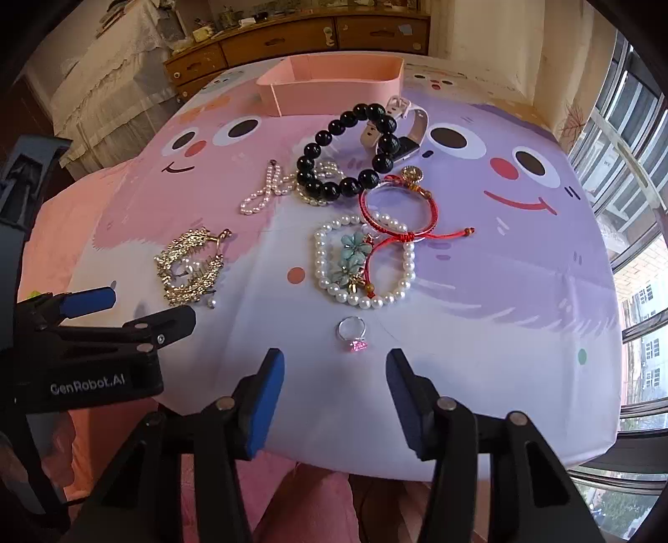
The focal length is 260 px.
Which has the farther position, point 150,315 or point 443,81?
point 443,81

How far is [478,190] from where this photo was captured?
0.187m

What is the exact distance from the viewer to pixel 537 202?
0.177 metres

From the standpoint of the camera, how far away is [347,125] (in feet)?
0.599

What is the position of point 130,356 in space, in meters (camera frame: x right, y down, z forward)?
(-0.075, 0.025, 0.070)

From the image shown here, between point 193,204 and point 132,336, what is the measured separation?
0.175 meters

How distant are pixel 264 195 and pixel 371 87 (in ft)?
0.535

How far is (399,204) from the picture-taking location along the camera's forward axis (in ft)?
0.618

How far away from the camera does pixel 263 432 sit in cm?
7.9

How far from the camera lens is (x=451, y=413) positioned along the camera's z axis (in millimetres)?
70

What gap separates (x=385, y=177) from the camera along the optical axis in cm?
19.5

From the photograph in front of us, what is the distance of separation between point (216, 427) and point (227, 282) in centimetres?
13.4

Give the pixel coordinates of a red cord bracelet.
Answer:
(400, 213)

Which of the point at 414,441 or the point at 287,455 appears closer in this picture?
the point at 414,441

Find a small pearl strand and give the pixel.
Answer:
[267, 188]

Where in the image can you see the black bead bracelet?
(350, 152)

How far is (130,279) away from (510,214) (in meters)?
0.364

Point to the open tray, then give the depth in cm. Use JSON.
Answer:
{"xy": [334, 90], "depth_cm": 21.7}

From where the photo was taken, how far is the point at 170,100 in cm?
86.5

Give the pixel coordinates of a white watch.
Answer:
(400,125)

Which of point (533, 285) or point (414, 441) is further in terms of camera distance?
point (533, 285)

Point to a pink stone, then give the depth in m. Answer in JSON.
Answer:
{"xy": [353, 331], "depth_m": 0.156}

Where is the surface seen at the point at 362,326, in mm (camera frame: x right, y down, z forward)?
(17, 24, 156)
